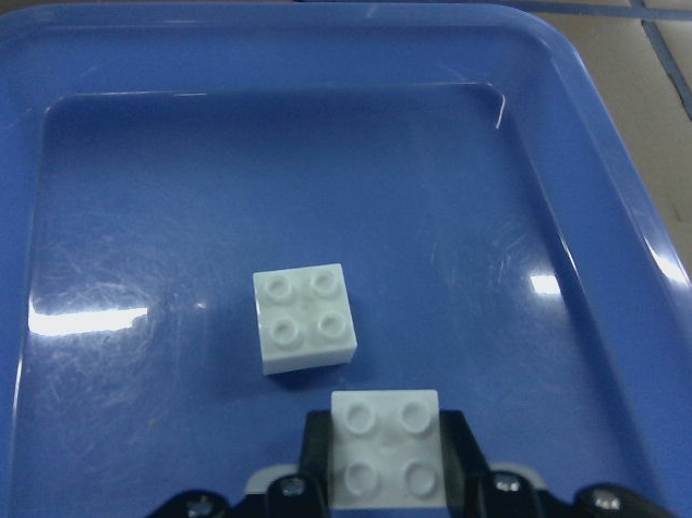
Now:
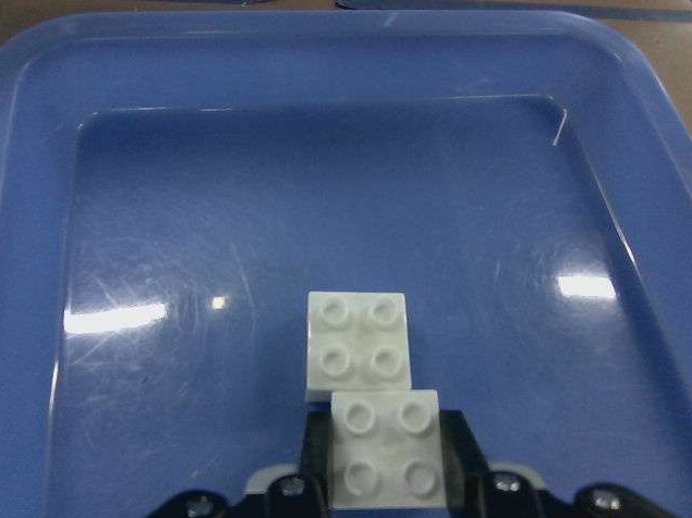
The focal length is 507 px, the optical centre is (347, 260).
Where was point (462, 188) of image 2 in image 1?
[406, 168]
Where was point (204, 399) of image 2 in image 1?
[162, 356]
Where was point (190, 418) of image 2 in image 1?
[148, 372]
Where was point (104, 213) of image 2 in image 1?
[69, 190]
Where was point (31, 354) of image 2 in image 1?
[0, 315]
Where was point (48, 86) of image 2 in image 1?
[16, 71]
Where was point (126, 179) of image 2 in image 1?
[91, 158]
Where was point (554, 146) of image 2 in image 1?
[495, 129]
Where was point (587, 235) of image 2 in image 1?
[520, 210]
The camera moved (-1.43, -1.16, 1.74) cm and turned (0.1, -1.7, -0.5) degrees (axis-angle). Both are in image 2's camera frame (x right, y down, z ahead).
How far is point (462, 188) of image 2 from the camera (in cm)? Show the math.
Same point in image 1: (406, 168)
Lens distortion: small
With the camera's turn undone = (406, 168) rotated by (-0.1, 1.7, 0.5) degrees = (422, 169)
Parallax in x = 422 - 462 = -40 px
Pixels from centre = 422 - 347 = 75 px
Depth = (focal length × move right - pixels from centre × move ahead) / parallax = (507 × (-1.43) - 75 × 1.74) / (-40) = (-725.01 - 130.5) / (-40) = -855.51 / (-40) = 21.4 cm
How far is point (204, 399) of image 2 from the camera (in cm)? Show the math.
Same point in image 1: (162, 356)
Lens distortion: small
With the camera's turn undone = (162, 356) rotated by (-0.1, 1.7, 0.5) degrees = (178, 354)
Parallax in y = 354 - 399 = -45 px
Pixels from centre = 354 - 260 = 94 px
Depth = (focal length × move down - pixels from centre × move ahead) / parallax = (507 × (-1.16) - 94 × 1.74) / (-45) = (-588.12 - 163.56) / (-45) = -751.68 / (-45) = 16.7 cm
